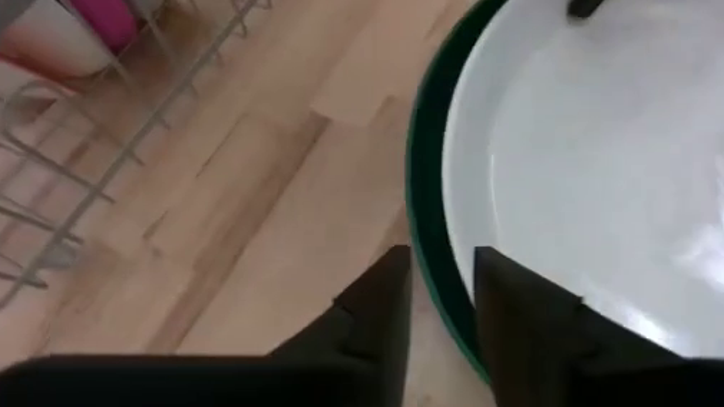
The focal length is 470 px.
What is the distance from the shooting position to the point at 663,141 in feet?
0.71

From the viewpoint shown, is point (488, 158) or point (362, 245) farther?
point (362, 245)

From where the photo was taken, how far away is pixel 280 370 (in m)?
0.04

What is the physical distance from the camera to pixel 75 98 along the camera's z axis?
346 millimetres

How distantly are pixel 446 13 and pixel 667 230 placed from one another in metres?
0.21

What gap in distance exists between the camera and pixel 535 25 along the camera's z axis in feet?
0.67

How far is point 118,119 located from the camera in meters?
0.33

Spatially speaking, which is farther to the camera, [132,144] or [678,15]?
[132,144]

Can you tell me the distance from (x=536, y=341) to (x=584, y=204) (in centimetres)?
16.6

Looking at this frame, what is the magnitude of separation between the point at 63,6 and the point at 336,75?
0.15 meters

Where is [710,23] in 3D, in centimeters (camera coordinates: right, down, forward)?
(17.0, -8.8, 20.9)

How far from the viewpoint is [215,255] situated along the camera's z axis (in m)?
0.28

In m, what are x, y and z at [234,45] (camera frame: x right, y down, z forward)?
(-0.093, -0.117, 0.345)

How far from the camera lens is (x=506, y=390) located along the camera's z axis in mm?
79

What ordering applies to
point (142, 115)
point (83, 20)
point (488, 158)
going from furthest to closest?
1. point (142, 115)
2. point (83, 20)
3. point (488, 158)

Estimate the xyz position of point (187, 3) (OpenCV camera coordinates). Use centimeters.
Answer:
(-13.5, -15.6, 36.6)

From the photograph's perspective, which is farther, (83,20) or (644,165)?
(83,20)

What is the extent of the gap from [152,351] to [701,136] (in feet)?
1.00

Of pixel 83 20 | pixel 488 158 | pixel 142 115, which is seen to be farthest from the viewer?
pixel 142 115

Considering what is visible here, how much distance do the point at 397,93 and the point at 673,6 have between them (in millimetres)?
161

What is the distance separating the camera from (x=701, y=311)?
0.642ft

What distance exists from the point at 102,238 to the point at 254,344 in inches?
4.83

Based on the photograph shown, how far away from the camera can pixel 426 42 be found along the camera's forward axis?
320mm
